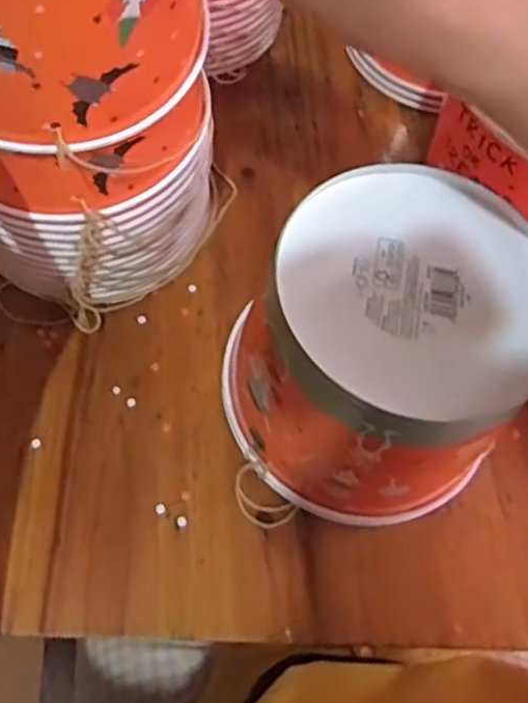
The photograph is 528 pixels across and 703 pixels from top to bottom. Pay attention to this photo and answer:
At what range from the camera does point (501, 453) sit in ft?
1.463

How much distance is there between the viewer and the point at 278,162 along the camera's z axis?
50.8cm

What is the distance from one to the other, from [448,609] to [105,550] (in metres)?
0.191

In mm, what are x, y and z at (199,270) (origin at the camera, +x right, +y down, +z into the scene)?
(-45, -57, 471)

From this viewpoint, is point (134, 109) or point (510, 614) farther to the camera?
point (510, 614)

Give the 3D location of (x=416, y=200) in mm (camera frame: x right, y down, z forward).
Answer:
(75, -76, 344)

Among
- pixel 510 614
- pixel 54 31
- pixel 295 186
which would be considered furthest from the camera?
pixel 295 186

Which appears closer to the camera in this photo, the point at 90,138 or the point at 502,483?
the point at 90,138

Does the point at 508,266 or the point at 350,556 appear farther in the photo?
the point at 350,556

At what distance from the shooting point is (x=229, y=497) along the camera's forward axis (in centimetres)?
41.9

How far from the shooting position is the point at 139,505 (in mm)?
414

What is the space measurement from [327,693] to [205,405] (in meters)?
0.162

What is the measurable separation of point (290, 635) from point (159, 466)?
114 mm

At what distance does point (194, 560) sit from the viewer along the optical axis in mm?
407

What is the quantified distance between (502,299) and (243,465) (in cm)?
18.0

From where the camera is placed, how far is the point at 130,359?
1.449 feet

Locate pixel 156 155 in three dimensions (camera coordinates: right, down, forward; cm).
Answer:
(-5.6, -10.3, 34.6)

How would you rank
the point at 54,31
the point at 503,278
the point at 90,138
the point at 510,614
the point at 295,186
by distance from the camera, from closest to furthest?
the point at 54,31 → the point at 90,138 → the point at 503,278 → the point at 510,614 → the point at 295,186

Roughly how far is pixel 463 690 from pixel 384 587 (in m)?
0.059

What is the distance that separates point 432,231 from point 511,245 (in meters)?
0.038

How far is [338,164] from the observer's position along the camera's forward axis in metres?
0.516

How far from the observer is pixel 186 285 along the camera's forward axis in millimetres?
465

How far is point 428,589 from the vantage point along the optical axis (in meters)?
0.413
